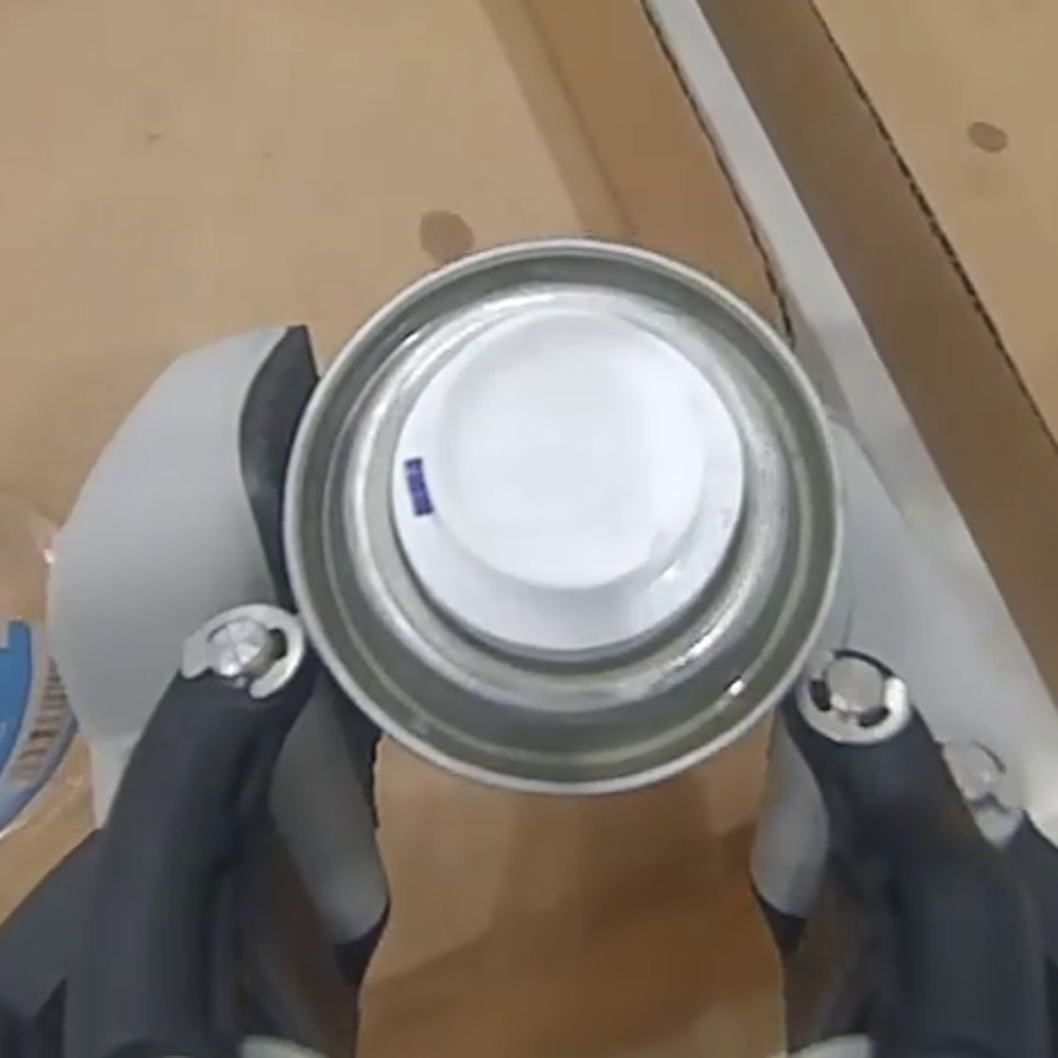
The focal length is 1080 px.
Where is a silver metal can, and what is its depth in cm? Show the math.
Pixel: (560, 488)
Edge pixels: (285, 516), (842, 516)
Apparent size = 842 - 285 = 557 px
Physical size: about 5.0 cm
Distance = focal length * physical size / apparent size = 1080 * 5.0 / 557 = 9.7 cm
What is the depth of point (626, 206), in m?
0.214
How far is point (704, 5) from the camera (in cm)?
21.7
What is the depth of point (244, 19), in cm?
23.3
